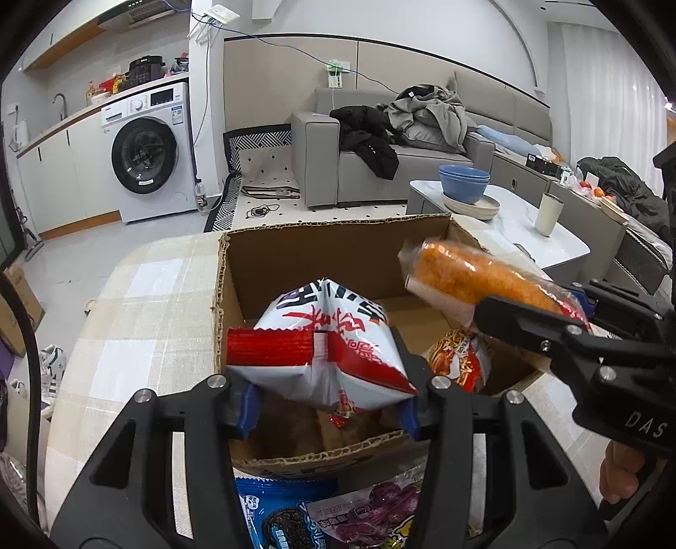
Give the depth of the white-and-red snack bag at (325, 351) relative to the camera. About 8.5 cm.
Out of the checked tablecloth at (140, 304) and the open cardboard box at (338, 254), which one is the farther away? The checked tablecloth.
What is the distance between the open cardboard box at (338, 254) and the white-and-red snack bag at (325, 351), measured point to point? About 20.1 cm.
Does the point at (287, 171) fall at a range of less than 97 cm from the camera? No.
